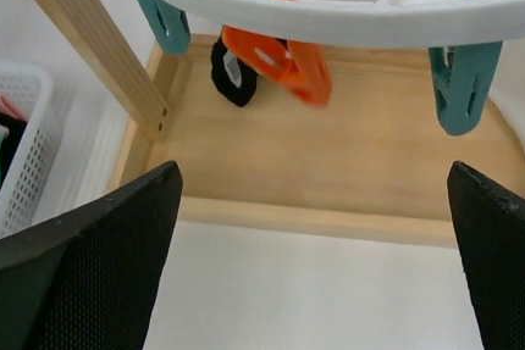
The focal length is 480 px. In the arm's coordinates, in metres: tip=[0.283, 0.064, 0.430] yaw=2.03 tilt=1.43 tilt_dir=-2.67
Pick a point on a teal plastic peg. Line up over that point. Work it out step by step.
Teal plastic peg: at (462, 70)
Spot straight below the gripper: (333, 331)
Error right in the image ≈ 0.049 m
Error up in the image ≈ 0.032 m
Image right, in the arm's axes = (cos(yaw), sin(yaw)) = (cos(2.03), sin(2.03)) = (-0.443, 0.896)
Image up, in the arm's axes = (-sin(yaw), cos(yaw)) = (-0.896, -0.443)
Move = error right × image right + error up × image up = 0.049 × (-0.443, 0.896) + 0.032 × (-0.896, -0.443) = (-0.050, 0.030) m
New position = tip + move = (0.283, 0.064) + (-0.050, 0.030) = (0.233, 0.094) m
Length of the move = √((-0.050)² + 0.030²) = 0.058 m
Lined up already (within 0.02 m)? 0.058 ≥ 0.02, so no
